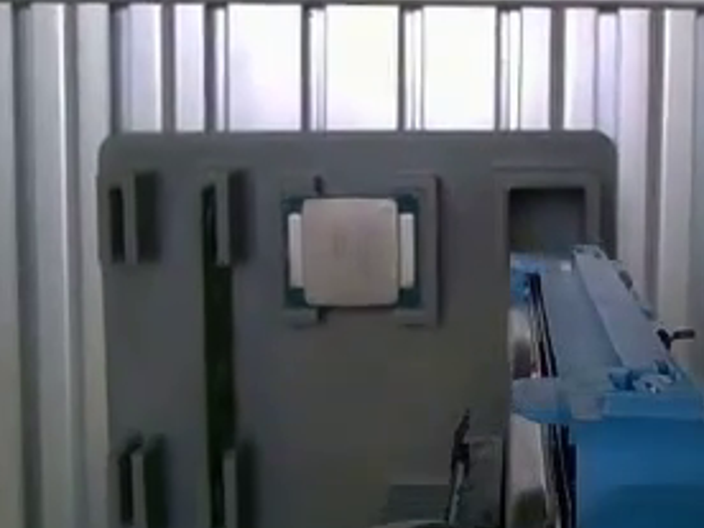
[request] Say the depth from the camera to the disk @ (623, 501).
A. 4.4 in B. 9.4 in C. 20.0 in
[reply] A
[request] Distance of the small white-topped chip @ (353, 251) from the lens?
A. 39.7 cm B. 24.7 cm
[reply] A
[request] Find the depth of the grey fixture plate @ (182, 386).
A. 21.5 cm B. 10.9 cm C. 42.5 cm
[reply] C
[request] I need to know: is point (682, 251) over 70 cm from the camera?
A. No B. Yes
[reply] A
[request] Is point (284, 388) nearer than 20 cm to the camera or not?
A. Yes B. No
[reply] B
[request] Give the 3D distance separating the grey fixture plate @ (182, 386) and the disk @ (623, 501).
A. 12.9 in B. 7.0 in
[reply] A
